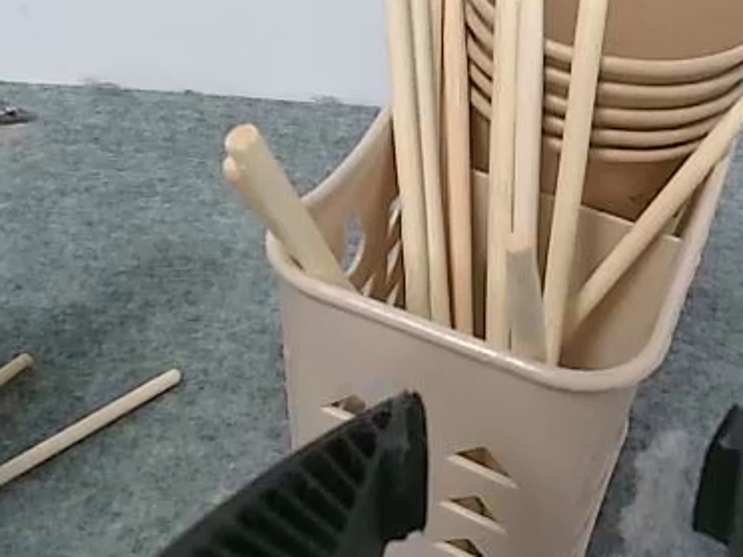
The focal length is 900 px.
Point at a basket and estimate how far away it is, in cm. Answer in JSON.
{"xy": [496, 432], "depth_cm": 16.5}
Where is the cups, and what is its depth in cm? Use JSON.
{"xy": [626, 18], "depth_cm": 24.9}
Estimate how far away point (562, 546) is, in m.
0.190
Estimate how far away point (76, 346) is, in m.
0.340
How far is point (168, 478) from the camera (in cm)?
30.2
